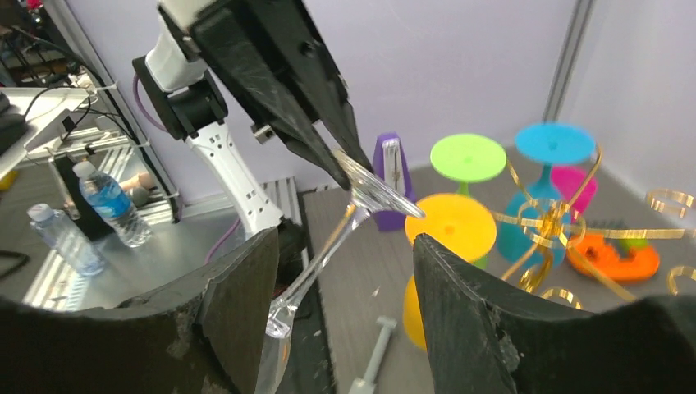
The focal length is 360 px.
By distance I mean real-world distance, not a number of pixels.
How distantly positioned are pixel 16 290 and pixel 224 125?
6.485 ft

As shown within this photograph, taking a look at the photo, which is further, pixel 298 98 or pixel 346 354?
pixel 346 354

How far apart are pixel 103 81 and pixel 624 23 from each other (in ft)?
3.42

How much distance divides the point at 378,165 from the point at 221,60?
0.52 m

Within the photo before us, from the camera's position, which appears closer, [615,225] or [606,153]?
[615,225]

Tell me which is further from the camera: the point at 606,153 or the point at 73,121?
the point at 606,153

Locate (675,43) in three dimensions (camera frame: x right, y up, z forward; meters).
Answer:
(0.592, 0.282, 0.641)

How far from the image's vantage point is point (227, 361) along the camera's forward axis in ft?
0.29

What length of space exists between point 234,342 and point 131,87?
0.78 meters

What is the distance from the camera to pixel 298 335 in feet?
2.00

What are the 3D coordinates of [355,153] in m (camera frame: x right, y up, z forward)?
(0.003, 0.026, 0.206)

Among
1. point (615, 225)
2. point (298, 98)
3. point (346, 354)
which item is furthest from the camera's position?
point (615, 225)

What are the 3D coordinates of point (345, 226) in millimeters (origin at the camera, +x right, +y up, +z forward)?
(-3, -17, 215)

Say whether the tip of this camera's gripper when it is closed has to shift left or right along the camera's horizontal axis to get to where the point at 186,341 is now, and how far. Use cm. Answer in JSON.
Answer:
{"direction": "left", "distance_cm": 2.7}

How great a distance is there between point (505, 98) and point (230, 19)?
87.9 centimetres

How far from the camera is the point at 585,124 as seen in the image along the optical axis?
880 mm

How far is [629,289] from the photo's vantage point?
60.2cm

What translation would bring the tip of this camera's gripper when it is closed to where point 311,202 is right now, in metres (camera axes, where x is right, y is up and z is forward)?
(-0.091, 0.007, 0.716)

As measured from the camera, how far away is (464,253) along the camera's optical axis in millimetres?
283

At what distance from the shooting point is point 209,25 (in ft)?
0.63

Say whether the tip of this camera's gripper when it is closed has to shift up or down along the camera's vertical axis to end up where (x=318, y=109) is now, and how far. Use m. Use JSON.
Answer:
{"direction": "up", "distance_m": 0.068}

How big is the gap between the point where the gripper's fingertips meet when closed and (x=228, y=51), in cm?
12.9

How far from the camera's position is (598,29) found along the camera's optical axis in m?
0.78

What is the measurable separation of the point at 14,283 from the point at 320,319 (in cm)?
203.8

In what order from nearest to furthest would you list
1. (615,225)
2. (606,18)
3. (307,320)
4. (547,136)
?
(547,136)
(307,320)
(615,225)
(606,18)

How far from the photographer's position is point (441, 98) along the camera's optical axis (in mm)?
883

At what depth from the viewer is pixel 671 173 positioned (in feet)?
2.28
